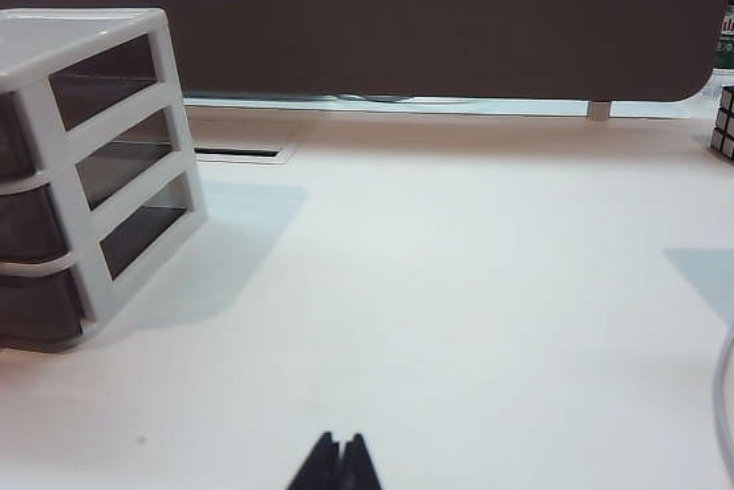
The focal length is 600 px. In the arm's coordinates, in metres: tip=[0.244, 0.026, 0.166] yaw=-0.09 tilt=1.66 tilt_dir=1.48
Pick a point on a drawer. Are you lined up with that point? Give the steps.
Drawer: at (76, 173)
Spot straight below the gripper: below the picture
Error right in the picture ≈ -0.171 m
Error up in the picture ≈ 0.233 m
Picture right, in the arm's axes = (cos(yaw), sin(yaw)) = (cos(-0.09), sin(-0.09)) = (0.996, -0.090)
Picture up, in the arm's axes = (-sin(yaw), cos(yaw)) = (0.090, 0.996)
Move = error right × picture right + error up × picture up = -0.171 × (0.996, -0.090) + 0.233 × (0.090, 0.996) = (-0.149, 0.247) m
Goal = tip + move = (0.244, 0.026) + (-0.149, 0.247) = (0.095, 0.273) m
Length of the move = √((-0.149)² + 0.247²) = 0.288 m
Lined up (within 0.02 m)? 0.288 ≥ 0.02, so no
